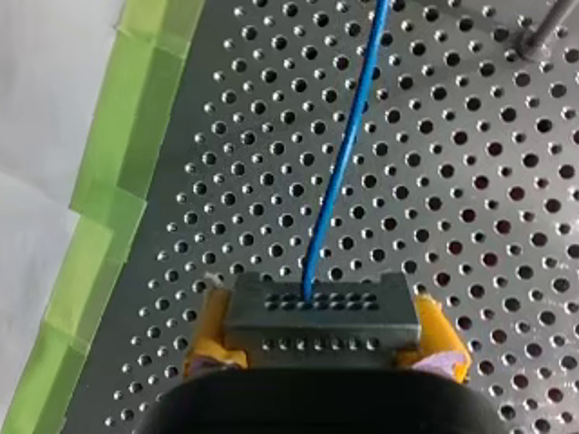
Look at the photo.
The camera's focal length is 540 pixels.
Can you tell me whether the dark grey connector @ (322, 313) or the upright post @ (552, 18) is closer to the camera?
The dark grey connector is nearer.

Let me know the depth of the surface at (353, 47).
Approximately 32.2 centimeters.

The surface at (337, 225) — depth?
Its depth is about 33.3 centimeters.

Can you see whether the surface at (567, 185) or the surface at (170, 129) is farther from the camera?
The surface at (170, 129) is more distant.

